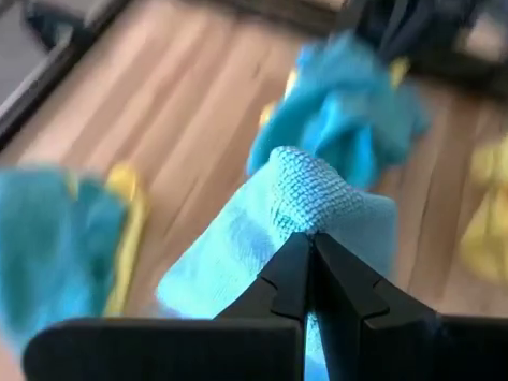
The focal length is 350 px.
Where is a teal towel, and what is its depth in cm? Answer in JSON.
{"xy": [353, 121], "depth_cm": 33.3}
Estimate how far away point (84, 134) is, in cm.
43.0
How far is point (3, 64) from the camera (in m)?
1.50
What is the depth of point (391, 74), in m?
0.42
